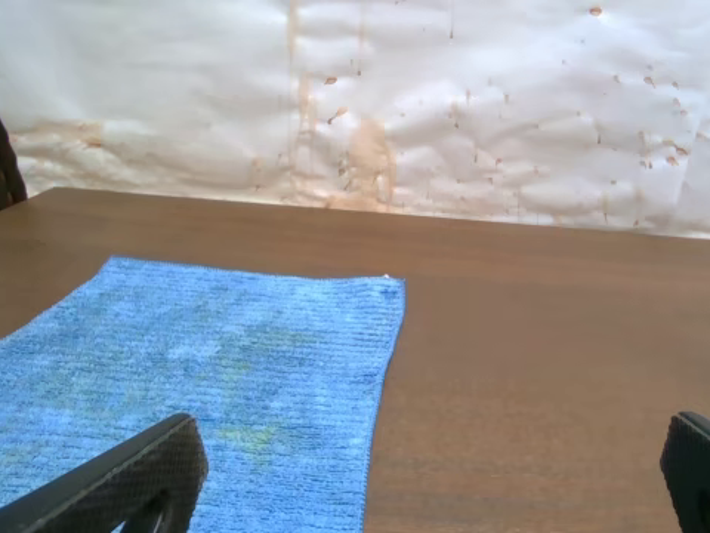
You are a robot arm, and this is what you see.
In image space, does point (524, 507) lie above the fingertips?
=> No
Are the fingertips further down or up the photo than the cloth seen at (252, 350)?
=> Down
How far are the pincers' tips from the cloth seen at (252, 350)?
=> About 0.310 meters
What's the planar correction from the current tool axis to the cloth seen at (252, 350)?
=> 0.148 meters to the left / 0.150 meters down
